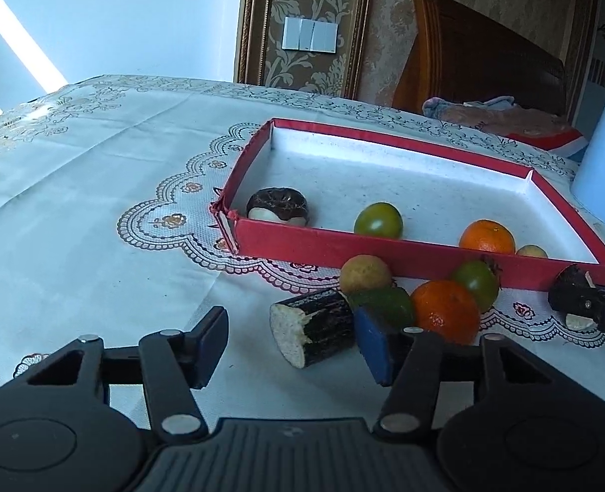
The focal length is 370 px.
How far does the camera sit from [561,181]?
486 mm

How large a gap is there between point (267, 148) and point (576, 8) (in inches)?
115.21

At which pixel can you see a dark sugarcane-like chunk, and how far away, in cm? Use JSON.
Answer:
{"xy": [313, 335], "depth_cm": 15.1}

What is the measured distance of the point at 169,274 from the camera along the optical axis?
213 mm

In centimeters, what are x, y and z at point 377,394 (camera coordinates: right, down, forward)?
(3.6, 7.1, 16.6)

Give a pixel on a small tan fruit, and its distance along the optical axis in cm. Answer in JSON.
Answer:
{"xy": [531, 251], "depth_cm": 24.0}

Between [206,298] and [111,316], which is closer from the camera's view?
[111,316]

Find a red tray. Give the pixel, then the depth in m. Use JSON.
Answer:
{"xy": [395, 250], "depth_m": 0.223}

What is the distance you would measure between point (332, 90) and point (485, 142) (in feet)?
1.96

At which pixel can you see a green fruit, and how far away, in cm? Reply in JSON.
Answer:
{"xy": [475, 285], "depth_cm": 20.7}

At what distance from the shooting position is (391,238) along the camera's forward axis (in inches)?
8.63

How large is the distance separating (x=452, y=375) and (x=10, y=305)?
0.22m

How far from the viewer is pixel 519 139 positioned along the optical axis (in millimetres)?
1044

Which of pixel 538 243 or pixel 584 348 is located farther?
pixel 538 243

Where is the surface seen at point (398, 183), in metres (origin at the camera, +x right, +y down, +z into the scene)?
(0.096, -0.061, 0.359)

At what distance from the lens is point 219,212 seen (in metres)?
0.22

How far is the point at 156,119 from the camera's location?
1.432ft

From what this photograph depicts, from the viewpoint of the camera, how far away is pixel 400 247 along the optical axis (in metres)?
0.22

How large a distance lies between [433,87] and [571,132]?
38.85 inches

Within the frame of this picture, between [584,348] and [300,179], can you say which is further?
[300,179]

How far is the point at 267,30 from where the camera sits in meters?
0.83
